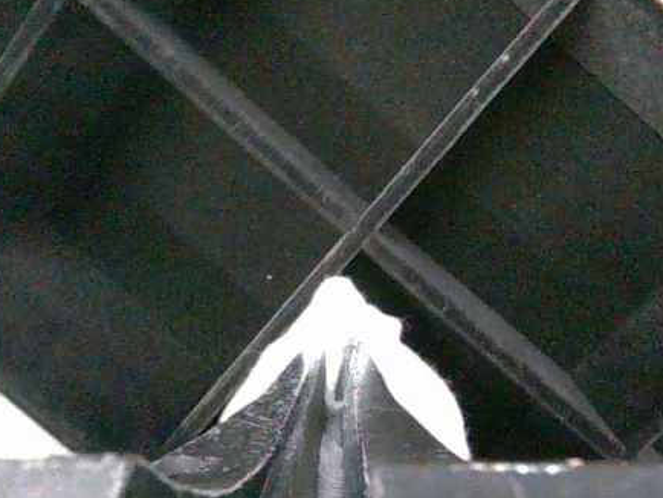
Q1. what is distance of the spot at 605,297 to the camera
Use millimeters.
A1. 181 mm.

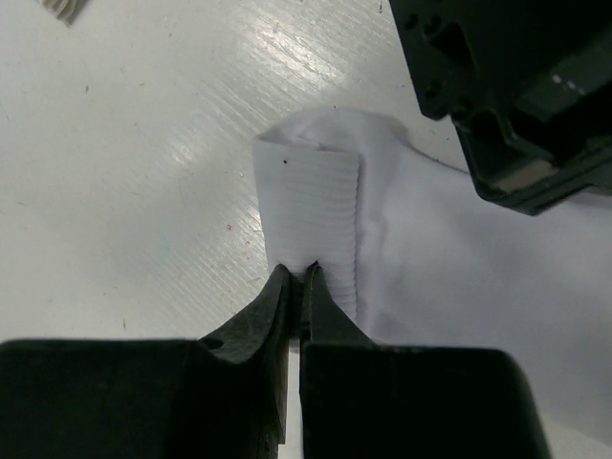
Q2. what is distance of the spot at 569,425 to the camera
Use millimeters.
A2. 147 mm.

